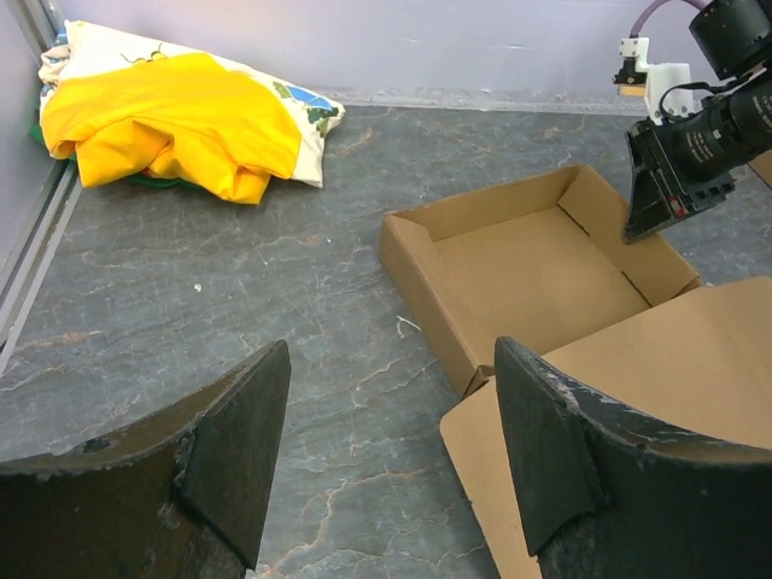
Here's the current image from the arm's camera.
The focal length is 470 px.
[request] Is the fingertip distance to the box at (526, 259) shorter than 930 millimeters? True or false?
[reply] True
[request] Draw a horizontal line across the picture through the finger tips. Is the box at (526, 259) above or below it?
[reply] Above
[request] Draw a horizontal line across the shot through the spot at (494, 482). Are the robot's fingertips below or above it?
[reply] Above
